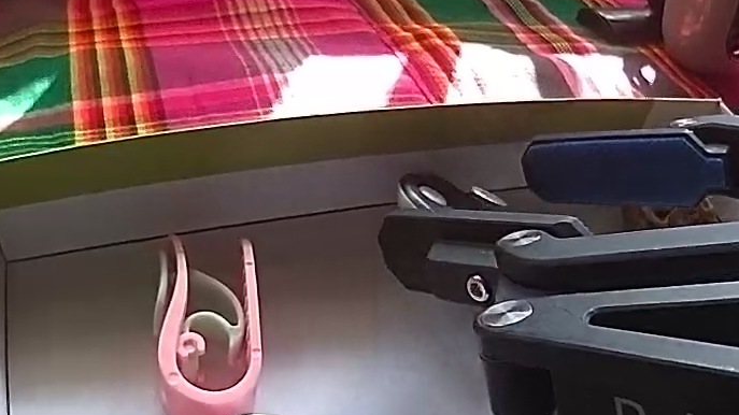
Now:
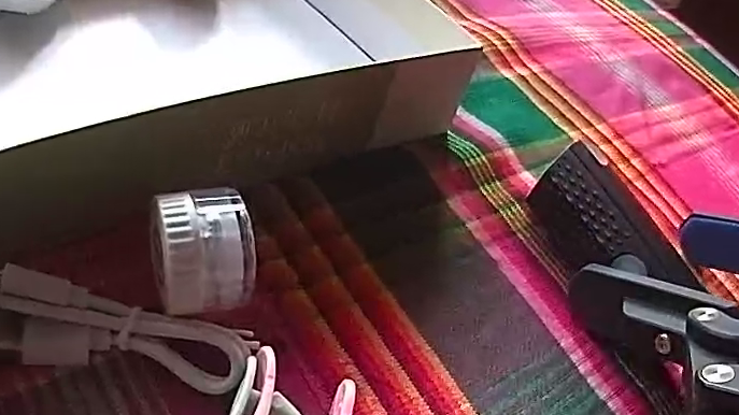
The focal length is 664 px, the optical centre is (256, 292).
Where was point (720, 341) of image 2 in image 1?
moved
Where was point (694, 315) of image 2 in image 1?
moved
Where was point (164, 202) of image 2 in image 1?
out of view
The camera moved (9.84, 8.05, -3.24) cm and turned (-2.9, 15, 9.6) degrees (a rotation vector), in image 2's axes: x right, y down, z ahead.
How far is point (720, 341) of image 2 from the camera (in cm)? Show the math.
In image 1: it moved, so can't triangulate
Depth ≈ 11.5 cm
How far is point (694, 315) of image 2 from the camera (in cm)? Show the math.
In image 1: it moved, so can't triangulate
Depth ≈ 12.5 cm
